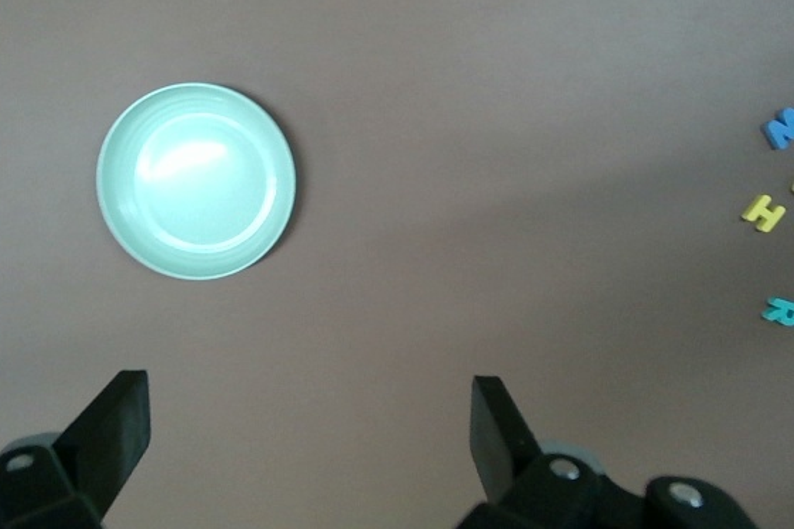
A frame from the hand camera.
Question: Is moving up or moving down in the wrist cam view what aims the gripper at the mint green plate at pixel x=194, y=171? Use a full sentence.
Answer: The gripper, to aim squarely at the mint green plate, must move in the image up.

Question: How far do I shift left or right to line up with the mint green plate, in cm? Use a full sentence.
Answer: Measured left/right from the fingertips, the mint green plate sits 14.8 centimeters left.

Question: How far is the mint green plate from where the picture was taken, in cm? Use a full sentence.
Answer: Measured from the camera, the mint green plate is 57.4 centimeters away.

